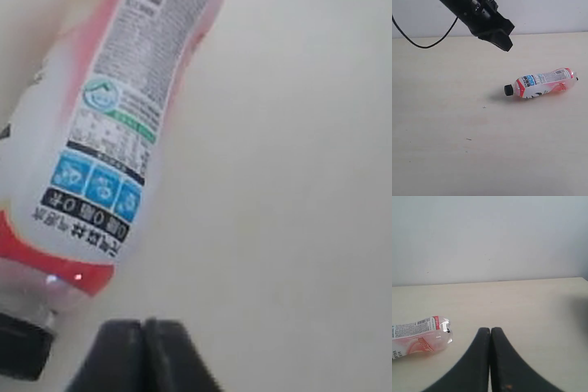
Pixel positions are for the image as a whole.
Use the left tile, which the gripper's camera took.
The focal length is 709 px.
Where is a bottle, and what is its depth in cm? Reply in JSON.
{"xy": [93, 145], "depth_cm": 25.2}
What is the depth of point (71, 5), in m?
0.289
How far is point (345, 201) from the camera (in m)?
0.361
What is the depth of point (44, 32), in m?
0.326
